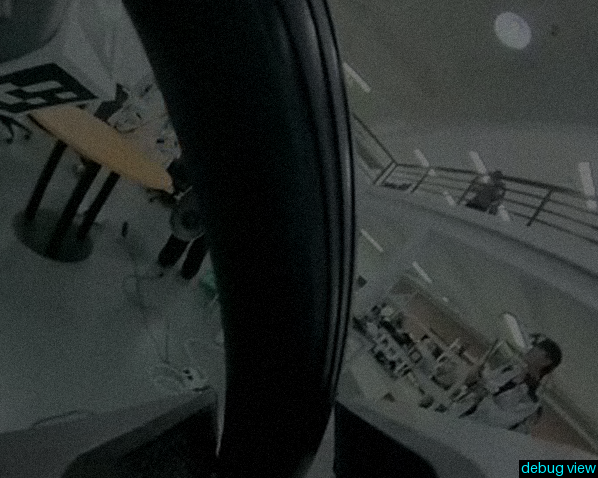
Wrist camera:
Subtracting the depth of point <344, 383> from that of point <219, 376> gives -1.62m.
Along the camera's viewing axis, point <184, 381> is 1.33m out.
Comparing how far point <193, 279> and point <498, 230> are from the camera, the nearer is point <193, 279>.
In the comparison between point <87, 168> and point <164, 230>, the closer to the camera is point <87, 168>.
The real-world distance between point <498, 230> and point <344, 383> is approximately 2.81m.
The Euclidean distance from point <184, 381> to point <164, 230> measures 2.18m.
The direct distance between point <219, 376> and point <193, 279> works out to 1.20m.
